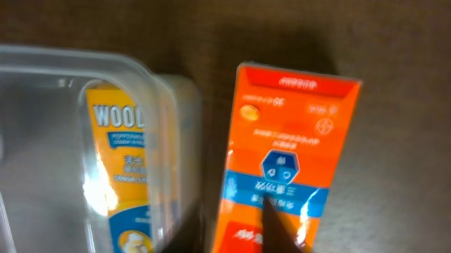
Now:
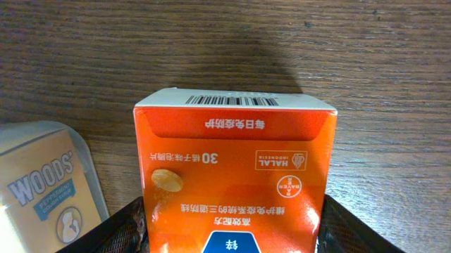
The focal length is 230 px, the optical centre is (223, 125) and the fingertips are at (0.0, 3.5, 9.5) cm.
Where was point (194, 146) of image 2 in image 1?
[271, 93]
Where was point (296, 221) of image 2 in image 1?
[326, 149]
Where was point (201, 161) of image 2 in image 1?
[273, 103]
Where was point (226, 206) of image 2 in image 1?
[283, 134]
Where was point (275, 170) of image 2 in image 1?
[317, 114]
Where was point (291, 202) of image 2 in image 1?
[324, 136]
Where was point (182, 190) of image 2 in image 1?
[257, 120]
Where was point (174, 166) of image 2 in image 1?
[256, 104]
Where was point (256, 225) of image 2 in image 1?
[300, 149]
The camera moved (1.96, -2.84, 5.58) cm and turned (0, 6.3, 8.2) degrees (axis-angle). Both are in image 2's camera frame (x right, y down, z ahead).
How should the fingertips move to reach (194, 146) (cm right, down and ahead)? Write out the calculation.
Same point in image 1: (271, 93)
Lens distortion: small
With the camera's turn undone = (271, 93) rotated by (0, -6.3, -8.2) degrees = (240, 89)
Parallax in y = 89 - 146 = -57 px
Pixels from centre = 89 - 125 = -36 px
Depth = (focal length * move down - pixels from centre * move ahead) / parallax = (230 * (-2.84) - (-36) * 5.58) / (-57) = (-653.2 - (-200.88)) / (-57) = -452.32 / (-57) = 7.9 cm
Right of the camera = (x - centre x) * depth / focal length = (194 - 223) * 7.9 / 230 = -1.0 cm
Down from the camera = (y - centre y) * depth / focal length = (146 - 125) * 7.9 / 230 = 0.7 cm
Offset = (right, down, depth) - fingertips = (-1.0, 0.7, 7.9) - (0.0, 3.5, 9.5) = (-1.0, -2.8, -1.6) cm
Between the fingers? no
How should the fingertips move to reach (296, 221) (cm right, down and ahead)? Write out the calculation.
Same point in image 1: (326, 149)
Lens distortion: small
With the camera's turn undone = (326, 149) rotated by (0, -6.3, -8.2) degrees = (299, 135)
Parallax in y = 135 - 221 = -86 px
Pixels from centre = 135 - 125 = 10 px
Depth = (focal length * move down - pixels from centre * move ahead) / parallax = (230 * (-2.84) - 10 * 5.58) / (-86) = (-653.2 - 55.8) / (-86) = -709 / (-86) = 8.2 cm
Right of the camera = (x - centre x) * depth / focal length = (296 - 223) * 8.2 / 230 = 2.6 cm
Down from the camera = (y - centre y) * depth / focal length = (221 - 125) * 8.2 / 230 = 3.4 cm
Offset = (right, down, depth) - fingertips = (2.6, 3.4, 8.2) - (0.0, 3.5, 9.5) = (2.6, -0.1, -1.3) cm
Between the fingers? maybe
